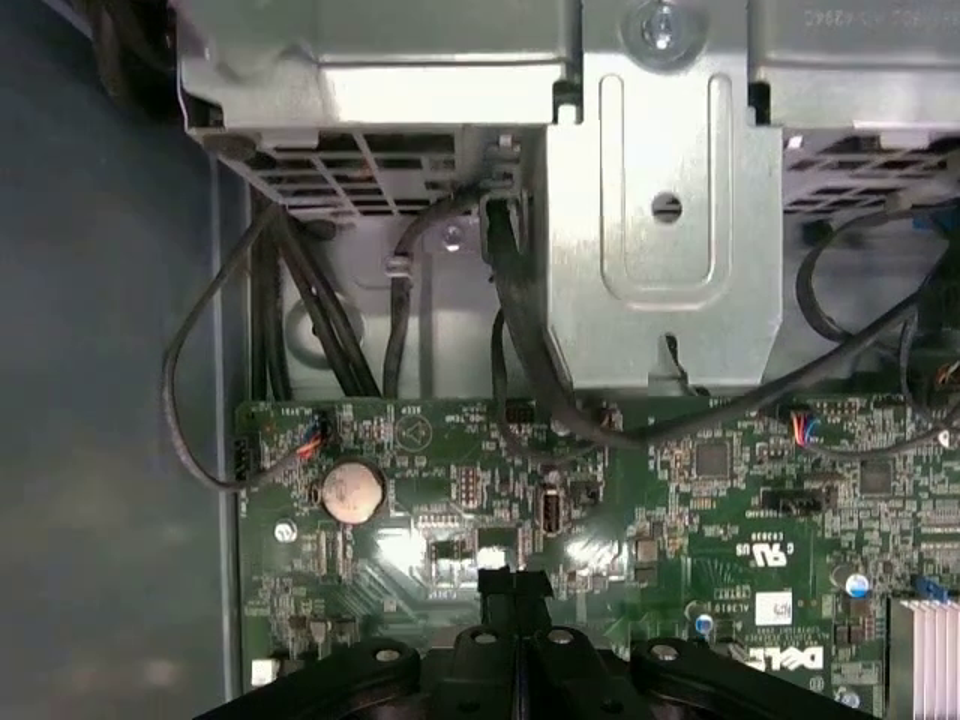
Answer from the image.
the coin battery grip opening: 0.021 m
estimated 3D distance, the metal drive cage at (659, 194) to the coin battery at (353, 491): 0.134 m
